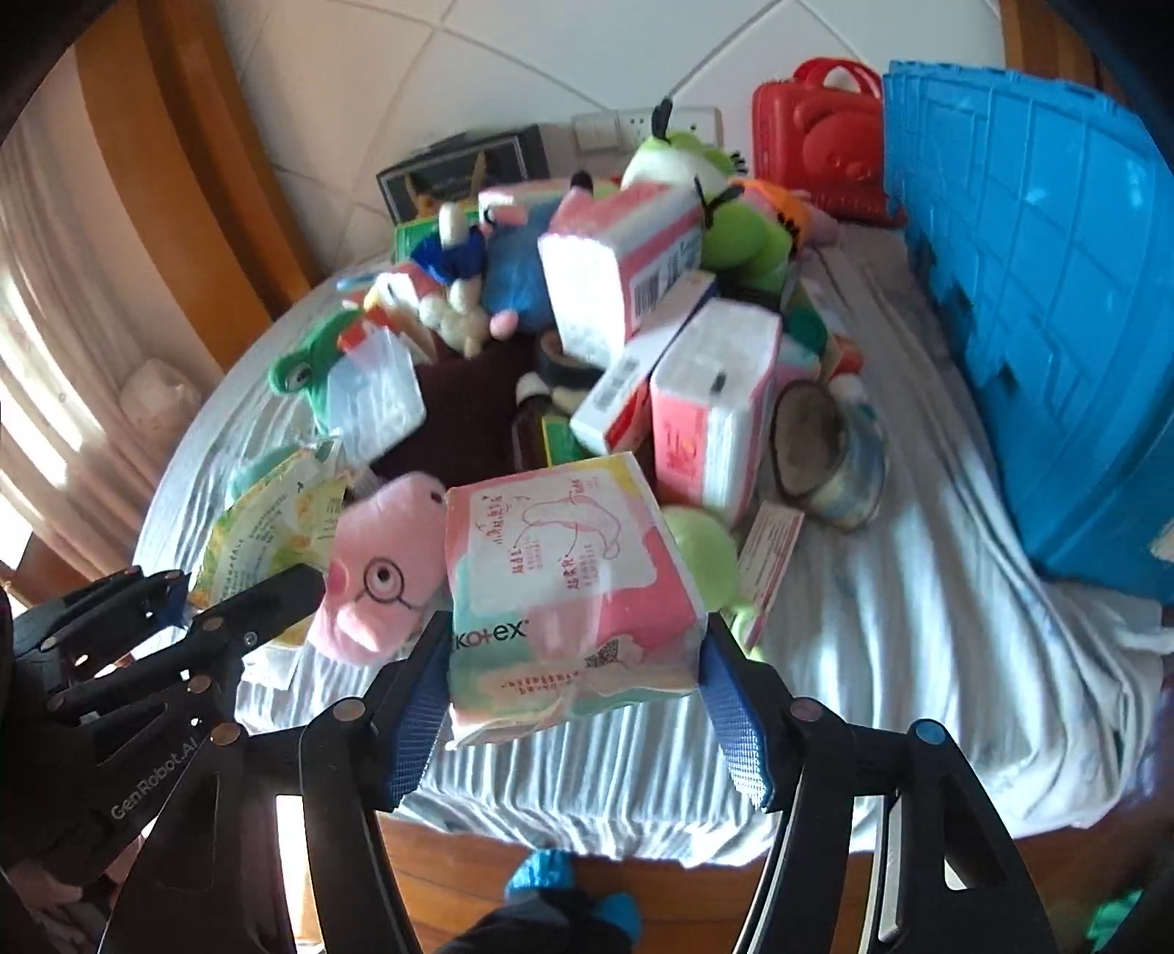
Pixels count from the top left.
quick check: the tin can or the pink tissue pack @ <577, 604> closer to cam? the pink tissue pack
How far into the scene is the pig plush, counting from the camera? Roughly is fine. about 214 millimeters
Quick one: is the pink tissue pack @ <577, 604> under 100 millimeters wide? yes
